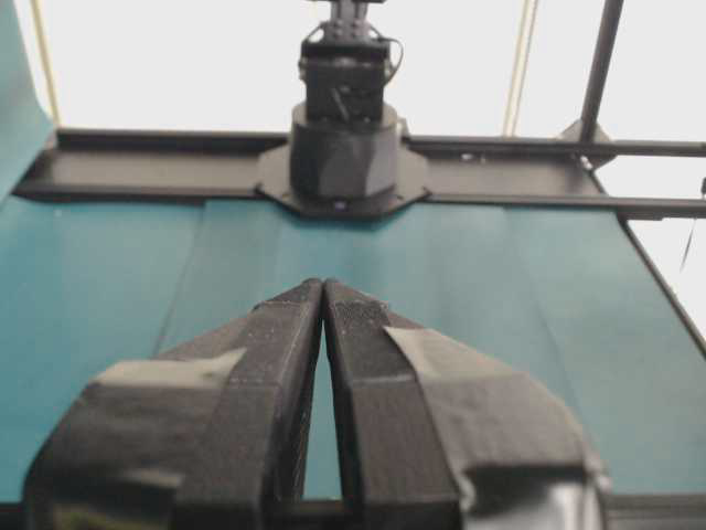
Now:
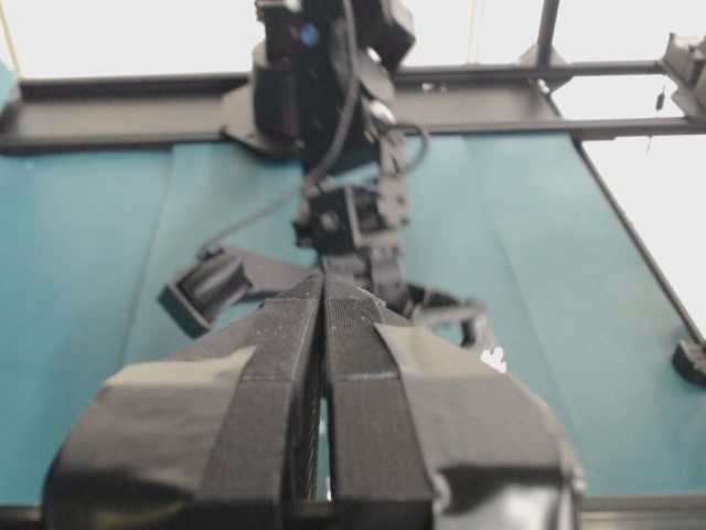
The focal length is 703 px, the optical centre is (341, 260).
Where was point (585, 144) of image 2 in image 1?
[631, 222]
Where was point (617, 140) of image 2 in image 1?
[664, 221]
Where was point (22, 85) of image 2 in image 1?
[59, 134]
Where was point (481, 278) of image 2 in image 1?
[522, 354]
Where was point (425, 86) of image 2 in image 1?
[465, 156]
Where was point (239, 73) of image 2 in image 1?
[278, 133]
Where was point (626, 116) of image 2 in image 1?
[672, 197]
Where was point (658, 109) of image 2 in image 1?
[702, 192]
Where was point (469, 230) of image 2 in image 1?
[509, 303]
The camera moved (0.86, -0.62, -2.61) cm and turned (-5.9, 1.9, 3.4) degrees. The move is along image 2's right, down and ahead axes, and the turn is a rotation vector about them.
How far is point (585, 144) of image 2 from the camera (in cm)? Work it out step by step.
Match in image 1: (631, 222)
Lens distortion: small
Corrected for the turn = (631, 222) rotated by (5.9, -1.9, -3.4) degrees = (603, 133)
Disparity in x = 603 − 585 = 18 px
Pixels from centre = 603 − 341 = 262 px
Depth = (focal length × move right − pixels from centre × move ahead) / disparity = (703 × 0.86 − 262 × (-2.61)) / 18 = (604.58 − (-683.82)) / 18 = 1288.4 / 18 = 71.6 cm
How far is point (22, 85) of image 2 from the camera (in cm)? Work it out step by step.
Match in image 1: (59, 134)
Lens distortion: small
Corrected for the turn = (59, 134) rotated by (5.9, -1.9, -3.4) degrees = (15, 74)
Disparity in y = 74 − 85 = -11 px
Pixels from centre = 74 − 260 = -186 px
Depth = (focal length × move down − pixels from centre × move ahead) / disparity = (703 × (-0.62) − (-186) × (-2.61)) / (-11) = (-435.86 − 485.46) / (-11) = -921.32 / (-11) = 83.8 cm
